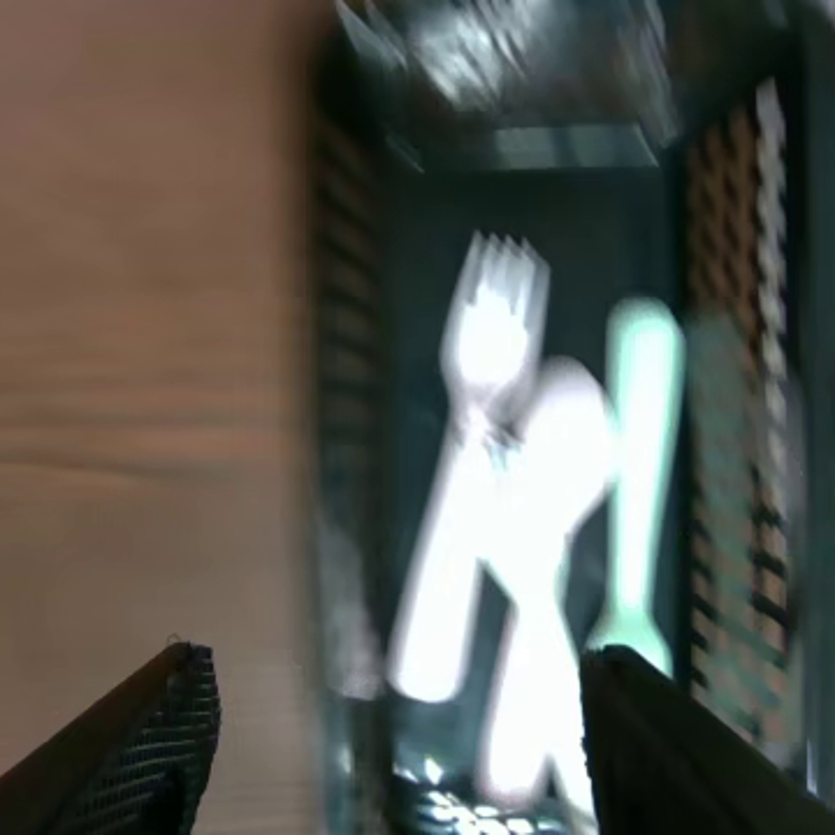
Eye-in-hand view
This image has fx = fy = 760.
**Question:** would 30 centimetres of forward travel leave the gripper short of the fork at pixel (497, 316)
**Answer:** Nope.

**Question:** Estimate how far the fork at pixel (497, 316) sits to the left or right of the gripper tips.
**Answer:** Should be 4.1 centimetres right.

